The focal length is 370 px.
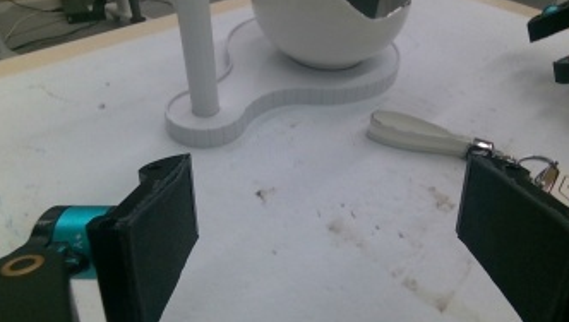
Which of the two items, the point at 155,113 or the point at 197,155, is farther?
the point at 155,113

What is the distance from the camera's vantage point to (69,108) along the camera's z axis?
0.294m

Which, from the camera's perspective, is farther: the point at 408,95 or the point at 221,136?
the point at 408,95

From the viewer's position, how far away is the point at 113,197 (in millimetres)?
229

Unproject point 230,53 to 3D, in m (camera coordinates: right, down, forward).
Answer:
(-0.049, -0.097, 0.344)

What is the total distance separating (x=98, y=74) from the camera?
1.097ft

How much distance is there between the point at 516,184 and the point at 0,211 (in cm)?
25.6

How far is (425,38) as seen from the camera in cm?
43.3

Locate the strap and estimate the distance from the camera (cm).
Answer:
(424, 132), 26.7 cm

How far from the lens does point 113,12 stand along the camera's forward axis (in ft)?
5.912

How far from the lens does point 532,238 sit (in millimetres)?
76

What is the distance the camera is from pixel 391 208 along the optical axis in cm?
23.2

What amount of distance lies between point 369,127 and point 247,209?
0.377 feet

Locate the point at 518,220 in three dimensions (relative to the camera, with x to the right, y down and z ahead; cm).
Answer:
(5.2, 1.3, 8.0)

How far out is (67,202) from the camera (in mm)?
224

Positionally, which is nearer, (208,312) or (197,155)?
(208,312)

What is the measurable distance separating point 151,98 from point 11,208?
131 mm

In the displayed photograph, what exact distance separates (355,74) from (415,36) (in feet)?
0.521
